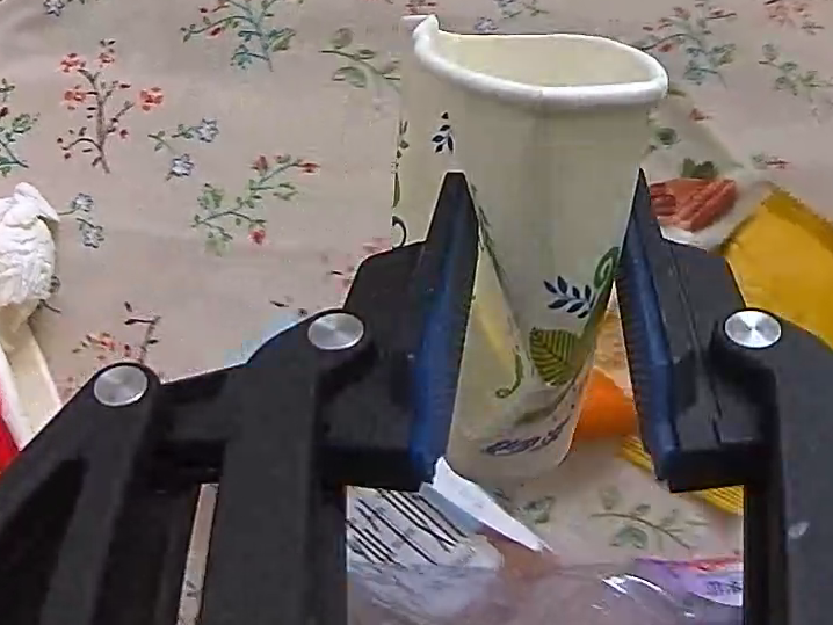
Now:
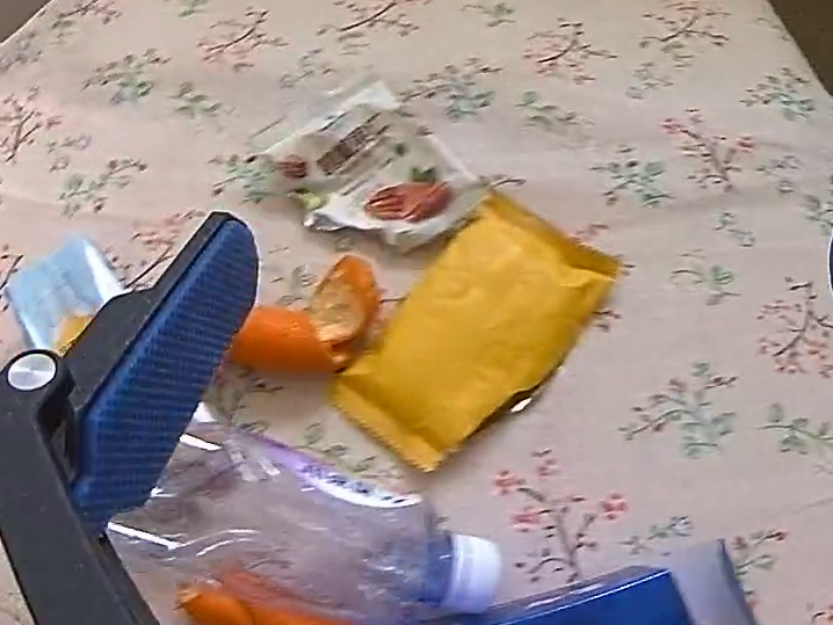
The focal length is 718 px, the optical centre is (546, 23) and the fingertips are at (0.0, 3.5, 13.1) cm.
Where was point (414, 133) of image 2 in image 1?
[686, 118]
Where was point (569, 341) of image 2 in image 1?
out of view
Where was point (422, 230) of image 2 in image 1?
[707, 238]
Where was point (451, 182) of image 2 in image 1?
[735, 180]
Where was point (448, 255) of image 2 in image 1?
[736, 267]
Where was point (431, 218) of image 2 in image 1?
[714, 223]
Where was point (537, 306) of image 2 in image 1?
[823, 316]
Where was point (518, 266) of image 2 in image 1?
[802, 272]
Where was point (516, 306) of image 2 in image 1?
[807, 319]
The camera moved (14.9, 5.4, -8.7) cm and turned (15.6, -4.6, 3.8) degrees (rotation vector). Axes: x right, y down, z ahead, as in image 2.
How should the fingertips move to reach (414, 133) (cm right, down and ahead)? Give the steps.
Match in image 1: (686, 118)
Lens distortion: small
Corrected for the turn = (686, 118) rotated by (-15.6, 4.6, -3.8) degrees = (774, 321)
Shift in x = 774 - 414 = 360 px
Pixels from centre = 774 - 546 = 228 px
Depth = (focal length * move right - pixels from centre * move ahead) / shift = (718 * 14.9 - 228 * (-8.7)) / 360 = (10698.2 - (-1983.6)) / 360 = 12681.8 / 360 = 35.2 cm
Right of the camera = (x - centre x) * depth / focal length = (414 - 546) * 35.2 / 718 = -6.5 cm
Down from the camera = (y - centre y) * depth / focal length = (133 - 23) * 35.2 / 718 = 5.4 cm
From the fingertips = (right, down, depth) - fingertips = (-6.5, 5.4, 35.2) - (0.0, 3.5, 13.1) = (-6.5, 1.9, 22.1) cm
Would the fingertips close on that exact spot? no
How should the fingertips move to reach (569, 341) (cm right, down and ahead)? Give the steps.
Match in image 1: out of view, so can't triangulate
Depth by eye ~ 29.4 cm
Right of the camera ~ 1.0 cm
Down from the camera ~ 14.0 cm
From the fingertips = (right, down, depth) - fingertips = (1.0, 14.0, 29.4) - (0.0, 3.5, 13.1) = (1.0, 10.5, 16.3) cm
Would the fingertips close on that exact spot? no
